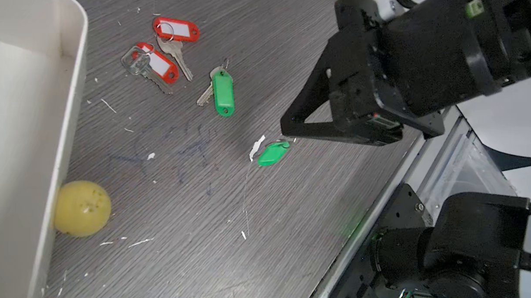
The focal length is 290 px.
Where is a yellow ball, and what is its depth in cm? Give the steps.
Location: (83, 215)
Edge pixels: (77, 237), (89, 181)
Size in the image = √((89 - 77)² + (237 - 181)²) = 57 px
Physical size ≈ 2.9 cm
Distance from the camera = focal length × physical size / size in the image = 290 × 2.9 / 57 = 14.8 cm
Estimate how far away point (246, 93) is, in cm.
33.7
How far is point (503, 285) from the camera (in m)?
0.230
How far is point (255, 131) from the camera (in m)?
0.331
